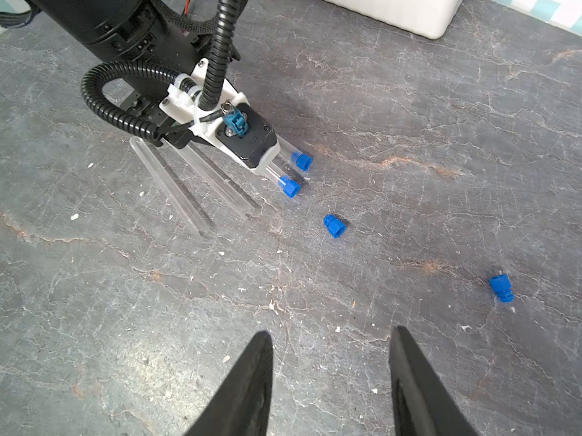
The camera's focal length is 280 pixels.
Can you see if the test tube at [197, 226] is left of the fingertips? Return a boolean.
True

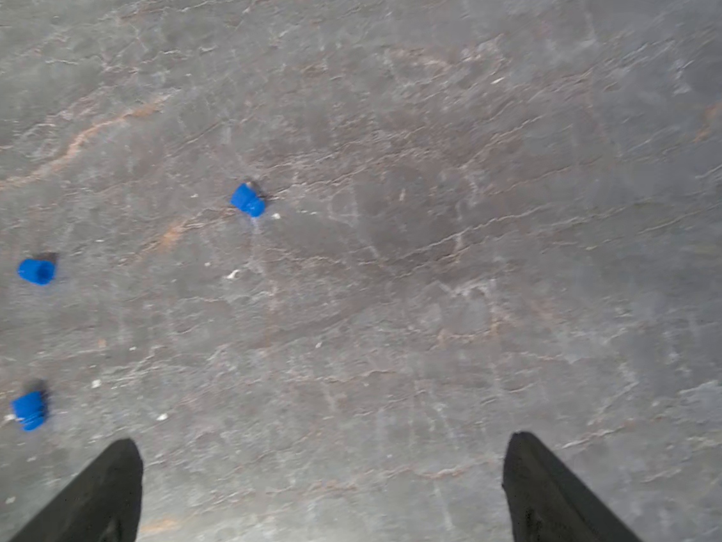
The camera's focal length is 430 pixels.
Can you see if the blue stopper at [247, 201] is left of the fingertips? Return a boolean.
True

